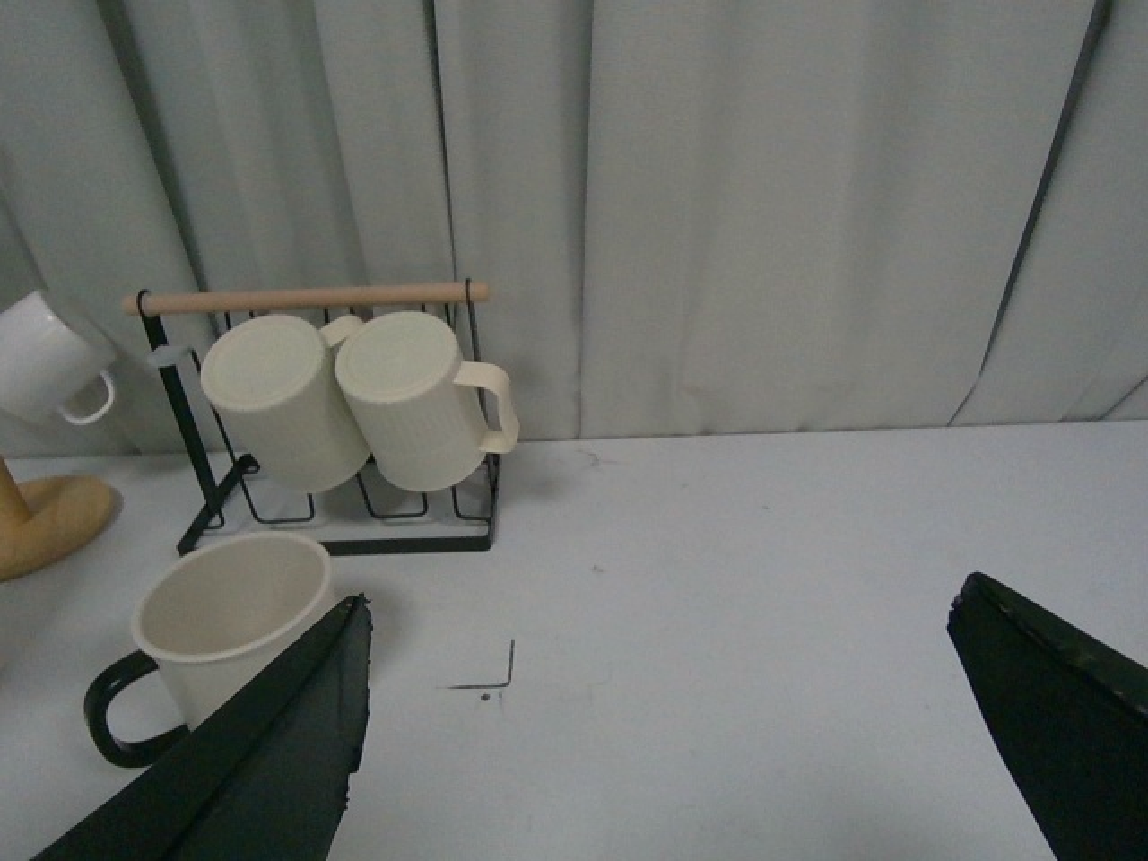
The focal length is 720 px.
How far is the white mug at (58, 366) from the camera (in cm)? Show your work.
Actual span ≈ 8.0 cm
Edge pixels: (58, 298), (58, 411)
Apparent span = 411 - 298 = 113 px
Distance = focal length × actual span / apparent span = 720 × 8.0 / 113 = 51.0 cm
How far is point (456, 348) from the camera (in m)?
0.43
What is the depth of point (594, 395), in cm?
61.3
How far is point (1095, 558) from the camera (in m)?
0.50
